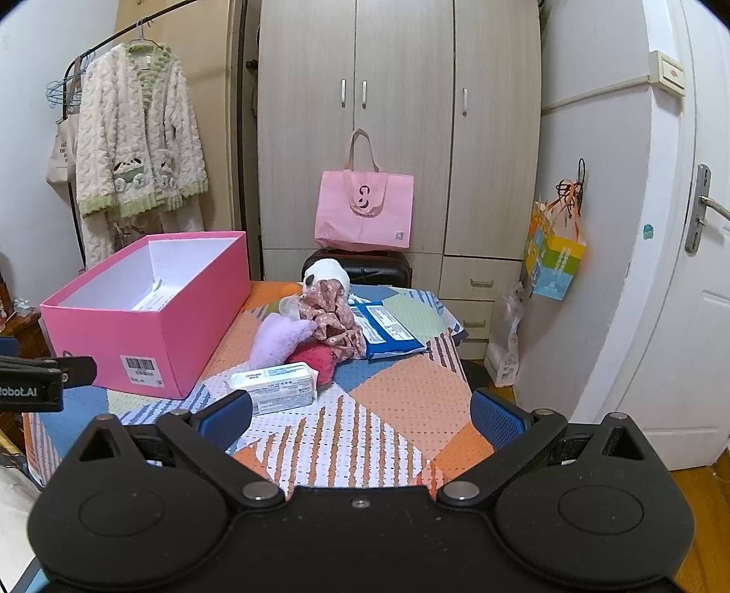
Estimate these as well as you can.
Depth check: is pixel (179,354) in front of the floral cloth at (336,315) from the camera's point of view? Yes
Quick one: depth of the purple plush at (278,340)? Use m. ~0.342 meters
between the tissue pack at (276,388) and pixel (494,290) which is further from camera Pixel (494,290)
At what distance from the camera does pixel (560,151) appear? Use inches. ~35.7 inches
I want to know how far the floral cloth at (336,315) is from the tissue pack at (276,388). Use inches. ~4.5 inches
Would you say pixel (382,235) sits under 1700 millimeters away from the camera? Yes
